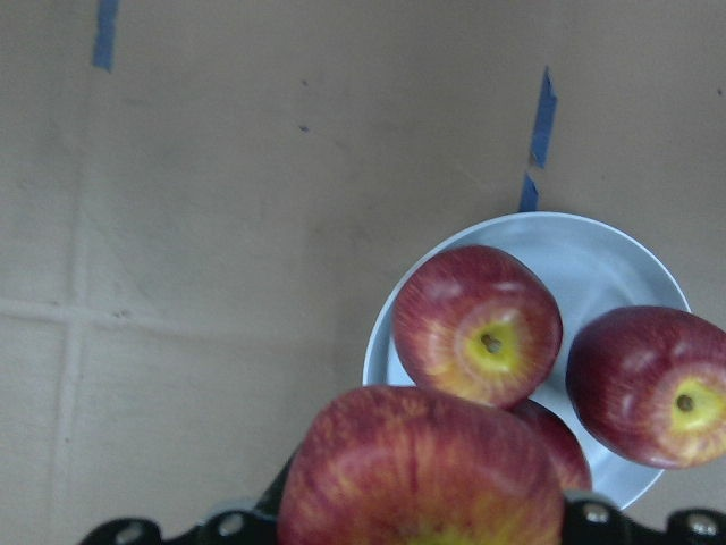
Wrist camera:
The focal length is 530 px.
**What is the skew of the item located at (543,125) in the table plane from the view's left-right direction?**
81°

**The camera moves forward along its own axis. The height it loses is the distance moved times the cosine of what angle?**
7°

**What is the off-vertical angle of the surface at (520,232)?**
56°

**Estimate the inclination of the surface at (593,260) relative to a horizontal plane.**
23°

